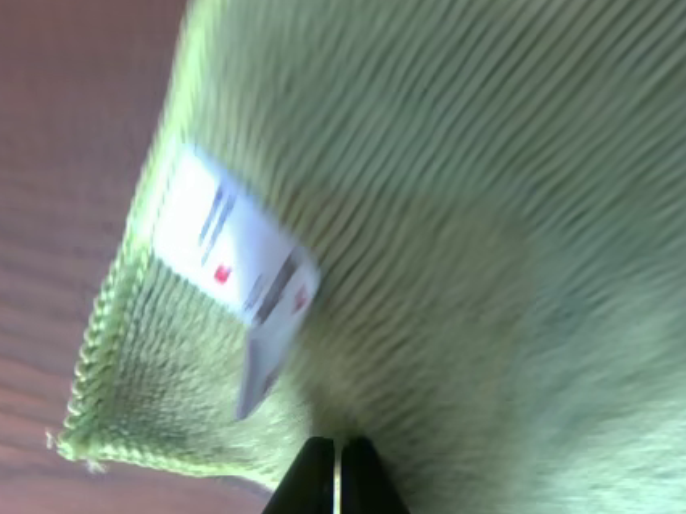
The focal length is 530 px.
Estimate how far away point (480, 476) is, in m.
0.093
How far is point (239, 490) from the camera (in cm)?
10.9
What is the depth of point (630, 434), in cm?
8.4
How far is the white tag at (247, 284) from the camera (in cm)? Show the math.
True size ≈ 3.7 cm
Endpoints: (181, 152), (284, 356)
Apparent size = √((284 − 181)² + (356 − 152)²) = 229 px
Depth = focal length × true size / apparent size = 530 × 3.7 / 229 = 8.6 cm
